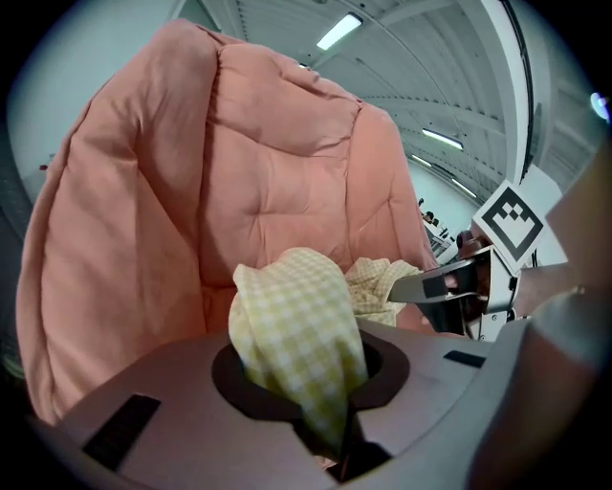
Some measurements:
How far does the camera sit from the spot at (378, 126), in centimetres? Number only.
32.5
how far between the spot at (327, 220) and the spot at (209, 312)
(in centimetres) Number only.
31.4
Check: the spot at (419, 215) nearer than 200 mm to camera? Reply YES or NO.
NO
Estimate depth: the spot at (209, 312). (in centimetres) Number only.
20.0
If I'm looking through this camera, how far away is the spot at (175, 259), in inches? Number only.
5.4
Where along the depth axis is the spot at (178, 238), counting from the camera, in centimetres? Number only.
15.4
